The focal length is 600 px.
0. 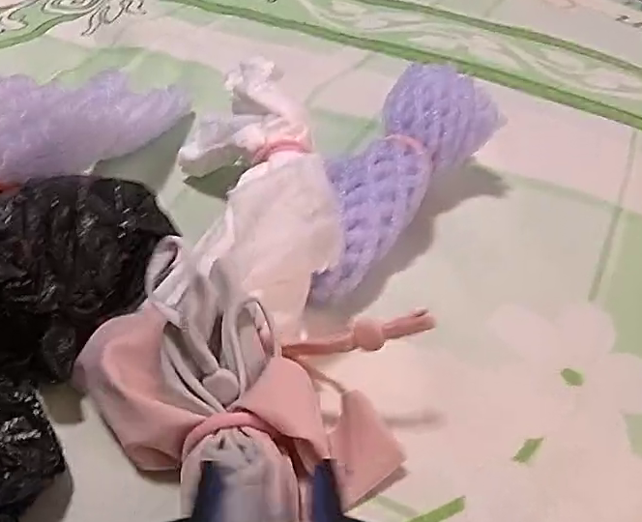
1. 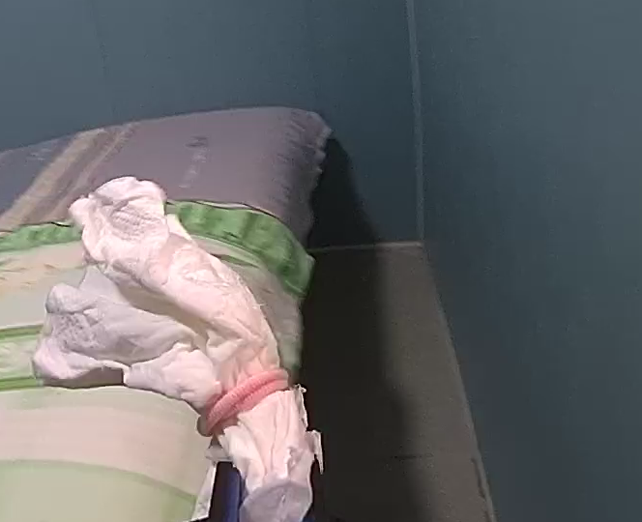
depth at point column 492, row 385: 0.950 meters
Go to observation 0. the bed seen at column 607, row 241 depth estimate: 0.232 meters
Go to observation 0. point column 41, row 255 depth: 0.152 meters
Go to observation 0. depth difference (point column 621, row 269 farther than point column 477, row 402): 0.046 meters
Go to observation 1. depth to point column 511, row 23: 0.695 meters
